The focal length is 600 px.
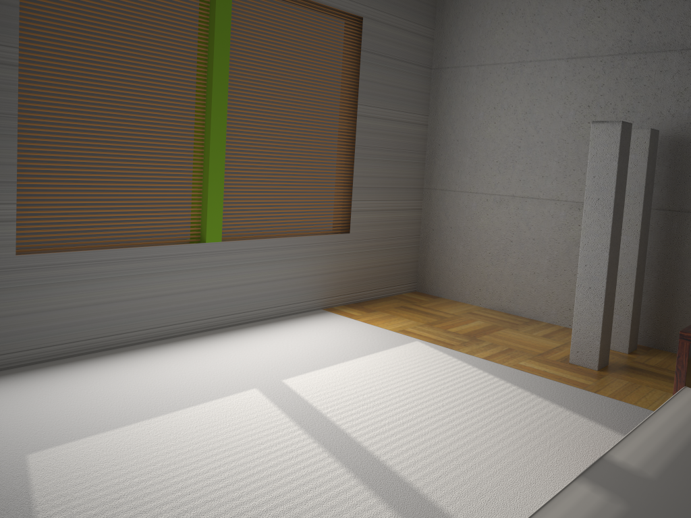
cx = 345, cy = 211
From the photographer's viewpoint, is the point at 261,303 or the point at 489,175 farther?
the point at 489,175

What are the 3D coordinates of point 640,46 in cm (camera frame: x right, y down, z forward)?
(233, -130, 472)

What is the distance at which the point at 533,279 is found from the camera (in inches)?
212

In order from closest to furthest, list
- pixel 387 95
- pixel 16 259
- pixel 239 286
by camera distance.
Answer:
pixel 16 259 < pixel 239 286 < pixel 387 95

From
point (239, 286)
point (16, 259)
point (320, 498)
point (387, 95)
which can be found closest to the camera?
point (320, 498)

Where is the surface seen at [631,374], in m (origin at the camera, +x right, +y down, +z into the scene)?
(1.93, 1.10, 4.02)

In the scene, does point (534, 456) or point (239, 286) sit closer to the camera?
point (534, 456)

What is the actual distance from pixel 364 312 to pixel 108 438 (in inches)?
112

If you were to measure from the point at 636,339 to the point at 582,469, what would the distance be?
2244 millimetres

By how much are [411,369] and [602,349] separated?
4.41 ft

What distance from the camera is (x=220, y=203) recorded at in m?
4.39

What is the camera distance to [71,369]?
11.5 feet

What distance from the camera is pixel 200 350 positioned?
157 inches

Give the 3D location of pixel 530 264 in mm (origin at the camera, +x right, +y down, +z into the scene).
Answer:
(1668, 483, 5391)

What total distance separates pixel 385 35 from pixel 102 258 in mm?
3227

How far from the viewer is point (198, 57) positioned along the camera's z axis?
4359mm

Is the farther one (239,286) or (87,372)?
(239,286)

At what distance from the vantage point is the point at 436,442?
286 centimetres

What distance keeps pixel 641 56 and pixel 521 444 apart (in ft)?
10.9

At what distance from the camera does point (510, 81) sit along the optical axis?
549cm

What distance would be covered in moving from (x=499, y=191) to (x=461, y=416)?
2.85 meters

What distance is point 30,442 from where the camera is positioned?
103 inches

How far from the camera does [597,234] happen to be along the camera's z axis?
13.2 feet
